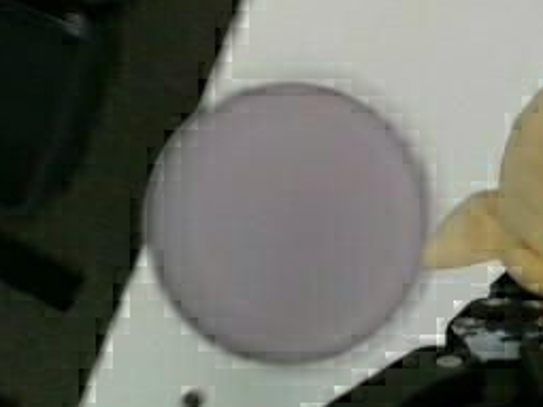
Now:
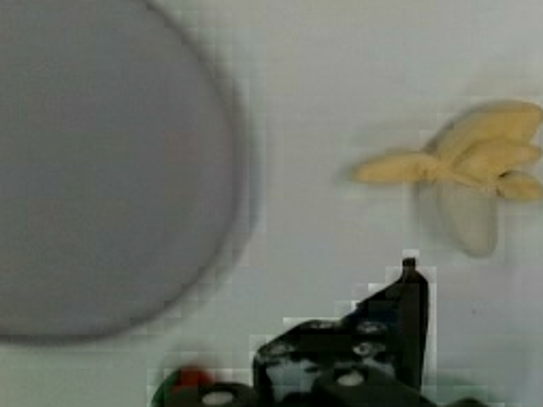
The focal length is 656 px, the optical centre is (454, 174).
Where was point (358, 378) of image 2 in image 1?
on the gripper
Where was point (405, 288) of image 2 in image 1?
on the gripper
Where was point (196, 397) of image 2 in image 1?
on the gripper
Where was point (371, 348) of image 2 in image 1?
on the gripper
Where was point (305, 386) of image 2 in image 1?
on the gripper
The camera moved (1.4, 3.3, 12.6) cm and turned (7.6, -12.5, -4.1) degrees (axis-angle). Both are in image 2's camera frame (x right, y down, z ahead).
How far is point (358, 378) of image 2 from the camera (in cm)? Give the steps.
Same point in image 1: it moves with the camera, so can't triangulate
Depth ≈ 10.0 cm
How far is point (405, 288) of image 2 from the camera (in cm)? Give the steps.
Same point in image 1: it moves with the camera, so can't triangulate
Depth ≈ 14.3 cm
